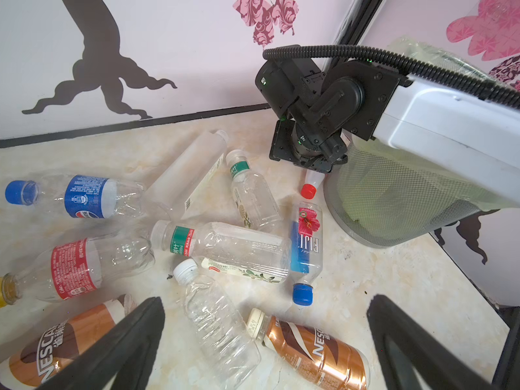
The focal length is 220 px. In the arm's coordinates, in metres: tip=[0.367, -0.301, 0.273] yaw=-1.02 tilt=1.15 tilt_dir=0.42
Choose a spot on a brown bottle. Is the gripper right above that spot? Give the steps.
Brown bottle: pixel (329, 363)
Where the gripper would land: (207, 350)
Gap right in the image ≈ 0.149 m
Gap up in the image ≈ -0.014 m
Image right, in the arm's axes = (cos(yaw), sin(yaw)) = (cos(-1.02), sin(-1.02)) = (0.523, -0.852)
Image up, in the arm's axes = (-sin(yaw), cos(yaw)) = (0.852, 0.523)
Move = gap right × image right + gap up × image up = 0.149 × (0.523, -0.852) + (-0.014) × (0.852, 0.523) = (0.066, -0.134) m
New position = tip + move = (0.367, -0.301) + (0.066, -0.134) = (0.433, -0.435) m
Length of the move = √(0.066² + (-0.134)²) = 0.149 m
Lined up (within 0.02 m)? 0.149 ≥ 0.02, so no
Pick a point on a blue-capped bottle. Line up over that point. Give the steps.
Blue-capped bottle: pixel (75, 195)
Where the gripper would land: (207, 350)
Gap right in the image ≈ -0.200 m
Gap up in the image ≈ 0.152 m
Image right, in the arm's axes = (cos(yaw), sin(yaw)) = (cos(-1.02), sin(-1.02)) = (0.523, -0.852)
Image up, in the arm's axes = (-sin(yaw), cos(yaw)) = (0.852, 0.523)
Move = gap right × image right + gap up × image up = -0.200 × (0.523, -0.852) + 0.152 × (0.852, 0.523) = (0.025, 0.250) m
New position = tip + move = (0.367, -0.301) + (0.025, 0.250) = (0.392, -0.051) m
Length of the move = √(0.025² + 0.250²) = 0.251 m
Already lined up (within 0.02 m)? 0.251 ≥ 0.02, so no
